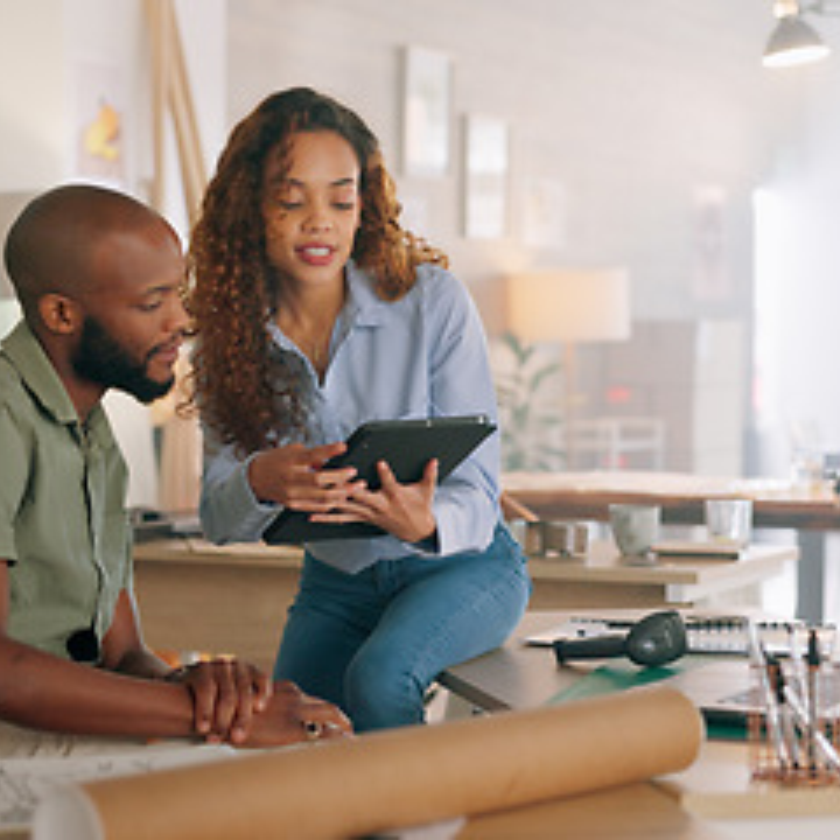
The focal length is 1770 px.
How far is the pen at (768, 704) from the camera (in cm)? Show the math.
Edge pixels: (748, 624), (775, 768)
True size across the line of sight ≈ 13.0 cm
Size in the image = √((775 − 748)² + (768 − 624)²) = 147 px
Distance = focal length × true size / size in the image = 1770 × 13.0 / 147 = 156.5 cm
